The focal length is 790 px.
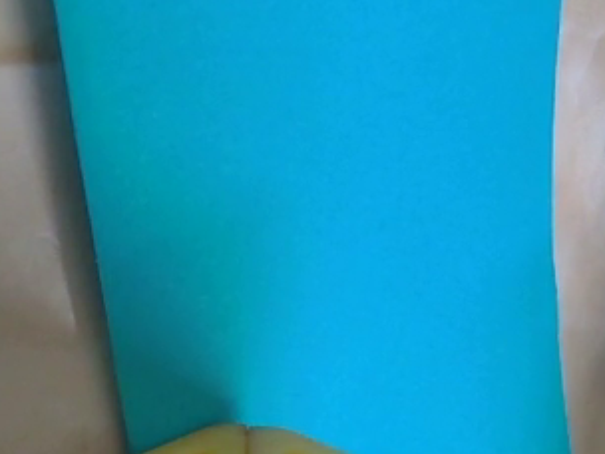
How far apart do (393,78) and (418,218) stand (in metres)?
0.02

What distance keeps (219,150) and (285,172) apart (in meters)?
0.01

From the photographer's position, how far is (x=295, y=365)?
0.10 metres

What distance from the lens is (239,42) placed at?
8.8cm

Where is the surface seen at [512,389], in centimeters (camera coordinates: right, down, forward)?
(3.9, 3.0, 15.0)

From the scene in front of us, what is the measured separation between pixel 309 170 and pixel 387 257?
0.02 metres

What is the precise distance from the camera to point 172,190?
0.275 feet

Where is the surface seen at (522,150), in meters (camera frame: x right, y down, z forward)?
(0.038, -0.014, 0.140)

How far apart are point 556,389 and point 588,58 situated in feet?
0.22

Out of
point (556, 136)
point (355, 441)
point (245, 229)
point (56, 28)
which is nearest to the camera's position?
point (56, 28)

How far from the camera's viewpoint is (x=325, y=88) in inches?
3.93

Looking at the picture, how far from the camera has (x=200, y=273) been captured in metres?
0.09

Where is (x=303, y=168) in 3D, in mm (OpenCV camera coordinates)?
(0, -7, 99)

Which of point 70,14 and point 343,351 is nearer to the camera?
point 70,14

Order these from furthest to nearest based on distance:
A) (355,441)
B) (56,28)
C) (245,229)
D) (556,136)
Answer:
(556,136) > (355,441) > (245,229) > (56,28)

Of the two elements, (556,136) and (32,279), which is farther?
(556,136)

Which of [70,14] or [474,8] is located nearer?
[70,14]

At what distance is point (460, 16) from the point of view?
0.394 ft

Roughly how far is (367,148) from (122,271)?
4.2 cm

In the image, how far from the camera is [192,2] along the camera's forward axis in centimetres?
8.2

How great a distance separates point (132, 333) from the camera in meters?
0.08

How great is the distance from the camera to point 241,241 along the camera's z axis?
93 millimetres
